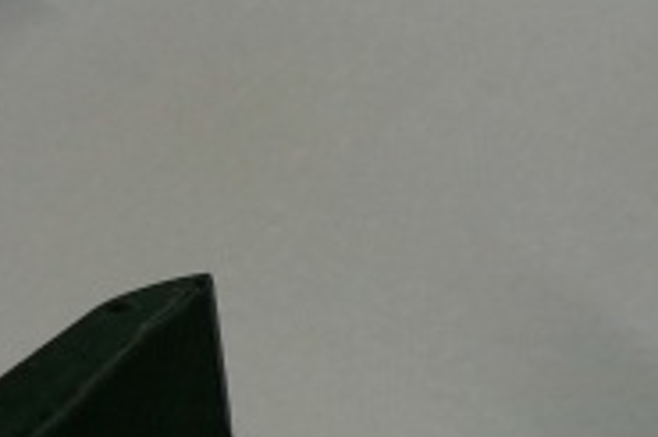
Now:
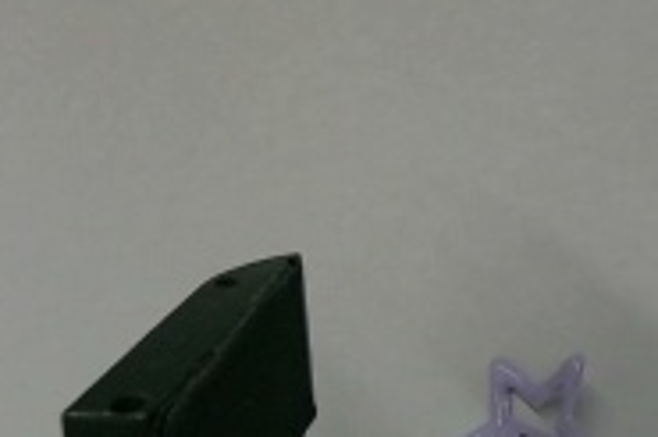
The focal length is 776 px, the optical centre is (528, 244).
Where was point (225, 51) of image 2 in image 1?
[116, 273]
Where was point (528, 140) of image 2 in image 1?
[340, 357]
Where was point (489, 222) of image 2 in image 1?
[299, 426]
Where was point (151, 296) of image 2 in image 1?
out of view
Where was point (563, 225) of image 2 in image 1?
[356, 430]
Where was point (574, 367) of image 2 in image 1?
out of view
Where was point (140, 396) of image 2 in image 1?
on the gripper
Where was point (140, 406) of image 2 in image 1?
on the gripper
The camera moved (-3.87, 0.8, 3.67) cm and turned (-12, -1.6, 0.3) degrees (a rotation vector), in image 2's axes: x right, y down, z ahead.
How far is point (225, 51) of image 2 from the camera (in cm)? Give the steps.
Same point in image 1: (116, 273)
Lens distortion: small
With the camera's turn undone = (116, 273) rotated by (12, 1.6, -0.3) degrees = (138, 112)
Disparity in x = 138 - 225 = -87 px
Pixels from centre = 138 - 528 = -390 px
Depth = (focal length · move right - pixels from centre · move ahead) / disparity = (776 · (-3.87) - (-390) · 3.67) / (-87) = (-3003.12 - (-1431.3)) / (-87) = -1571.82 / (-87) = 18.1 cm
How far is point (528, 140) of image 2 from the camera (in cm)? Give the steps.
Same point in image 1: (340, 357)
Lens distortion: small
With the camera's turn undone = (340, 357) rotated by (12, 1.6, -0.3) degrees = (365, 194)
Disparity in x = 365 - 528 = -163 px
Pixels from centre = 365 - 528 = -163 px
Depth = (focal length · move right - pixels from centre · move ahead) / disparity = (776 · (-3.87) - (-163) · 3.67) / (-163) = (-3003.12 - (-598.21)) / (-163) = -2404.91 / (-163) = 14.8 cm
